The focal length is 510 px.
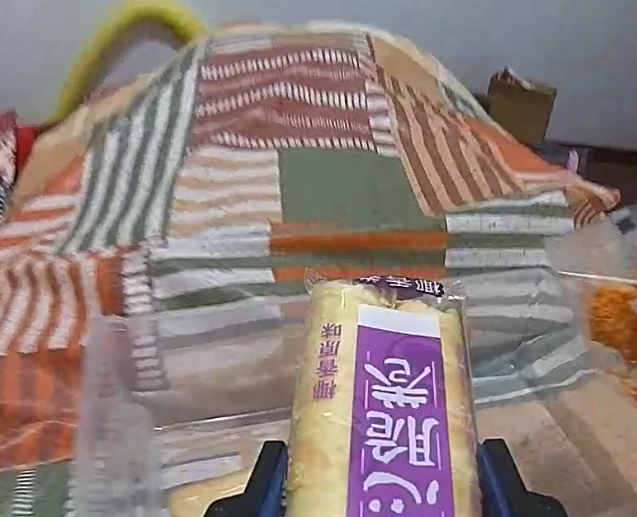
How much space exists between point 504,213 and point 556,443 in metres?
0.172

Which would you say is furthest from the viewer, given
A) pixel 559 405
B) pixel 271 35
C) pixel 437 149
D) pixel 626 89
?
pixel 626 89

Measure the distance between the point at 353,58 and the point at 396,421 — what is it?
0.509 metres

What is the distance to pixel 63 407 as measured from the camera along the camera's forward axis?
0.879 ft

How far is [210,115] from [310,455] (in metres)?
0.430

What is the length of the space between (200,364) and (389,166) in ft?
0.807

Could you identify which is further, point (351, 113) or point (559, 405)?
point (351, 113)

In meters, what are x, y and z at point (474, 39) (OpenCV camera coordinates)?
(0.476, -0.728, 1.489)

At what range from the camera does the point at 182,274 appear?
0.997ft

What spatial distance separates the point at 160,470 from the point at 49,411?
0.289 ft

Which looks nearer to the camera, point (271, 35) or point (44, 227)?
point (44, 227)

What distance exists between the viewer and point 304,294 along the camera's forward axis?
0.301 meters

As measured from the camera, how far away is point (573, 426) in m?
0.260

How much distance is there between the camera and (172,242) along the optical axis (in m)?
0.317

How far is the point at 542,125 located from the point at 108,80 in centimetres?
124.3

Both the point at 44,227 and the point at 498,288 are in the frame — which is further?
the point at 44,227

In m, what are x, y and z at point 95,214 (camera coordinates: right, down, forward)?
(-0.190, -0.041, 0.402)

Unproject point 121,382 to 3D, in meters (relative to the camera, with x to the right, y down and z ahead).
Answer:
(-0.117, 0.069, 0.276)

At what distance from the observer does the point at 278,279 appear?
0.309 m

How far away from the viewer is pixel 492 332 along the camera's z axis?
30.7 centimetres

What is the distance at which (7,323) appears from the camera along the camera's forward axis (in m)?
0.306

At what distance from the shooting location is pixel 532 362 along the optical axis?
1.028ft

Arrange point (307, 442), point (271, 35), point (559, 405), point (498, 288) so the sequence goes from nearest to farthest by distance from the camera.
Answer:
1. point (307, 442)
2. point (559, 405)
3. point (498, 288)
4. point (271, 35)
